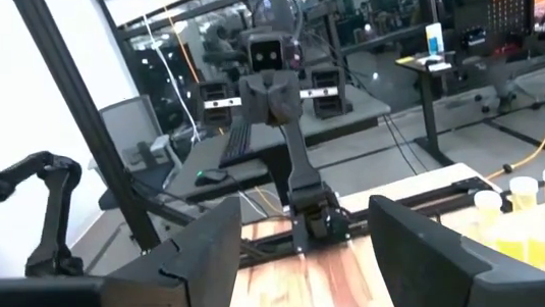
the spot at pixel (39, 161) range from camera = 75.1 cm.
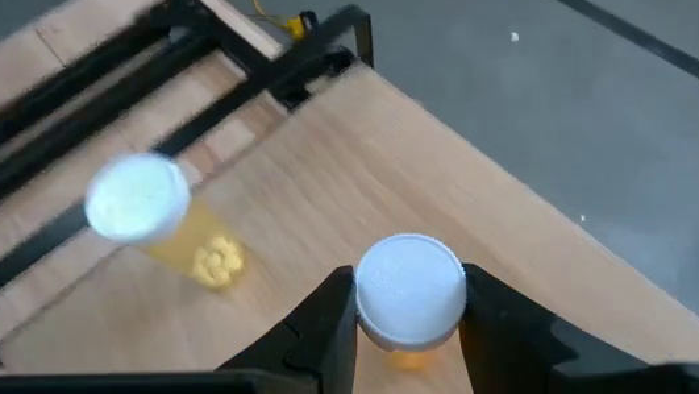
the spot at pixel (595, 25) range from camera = 149.2 cm.
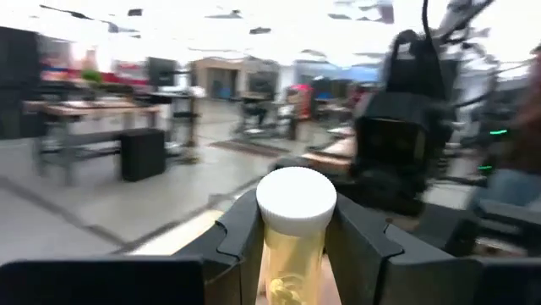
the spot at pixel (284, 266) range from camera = 9.7 cm.
